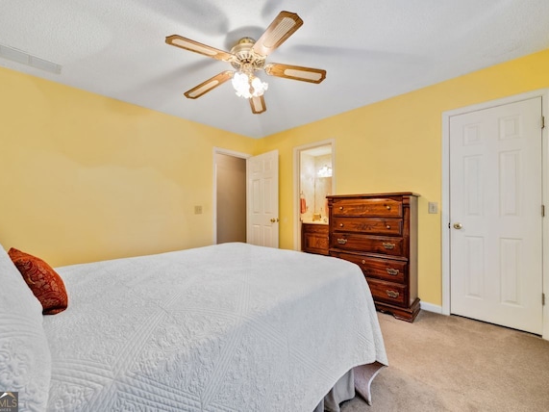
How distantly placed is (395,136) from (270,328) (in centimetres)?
283

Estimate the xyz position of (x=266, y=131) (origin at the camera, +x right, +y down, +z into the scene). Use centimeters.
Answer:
(-16, -135, 411)

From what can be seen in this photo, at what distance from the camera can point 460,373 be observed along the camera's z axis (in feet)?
5.43

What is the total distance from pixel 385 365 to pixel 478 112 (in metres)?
2.58

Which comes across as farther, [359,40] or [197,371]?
[359,40]

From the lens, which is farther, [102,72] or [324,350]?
[102,72]

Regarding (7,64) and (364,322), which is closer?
(364,322)

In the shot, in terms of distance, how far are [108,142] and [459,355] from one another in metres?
4.04

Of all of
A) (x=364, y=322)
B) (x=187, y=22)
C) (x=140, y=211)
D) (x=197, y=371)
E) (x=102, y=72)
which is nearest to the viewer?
(x=197, y=371)

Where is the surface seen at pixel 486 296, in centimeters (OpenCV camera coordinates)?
(209, 89, 235)

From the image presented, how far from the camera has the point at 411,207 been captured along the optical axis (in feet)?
8.08

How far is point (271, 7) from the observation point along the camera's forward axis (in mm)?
1725

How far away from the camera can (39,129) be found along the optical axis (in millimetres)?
2228

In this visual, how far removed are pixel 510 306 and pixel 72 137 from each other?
4761 mm

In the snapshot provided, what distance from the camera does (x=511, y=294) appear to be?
2232mm

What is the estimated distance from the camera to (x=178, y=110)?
10.3ft

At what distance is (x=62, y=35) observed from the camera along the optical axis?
185cm

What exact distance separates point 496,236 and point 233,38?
10.2ft

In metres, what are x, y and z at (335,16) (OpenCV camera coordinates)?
(0.47, -1.50, 1.82)

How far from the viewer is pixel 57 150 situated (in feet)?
7.61

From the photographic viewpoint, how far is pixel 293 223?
12.6 ft

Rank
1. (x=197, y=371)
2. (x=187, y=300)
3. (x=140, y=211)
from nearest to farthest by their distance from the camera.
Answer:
(x=197, y=371)
(x=187, y=300)
(x=140, y=211)

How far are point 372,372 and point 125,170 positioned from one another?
3209mm
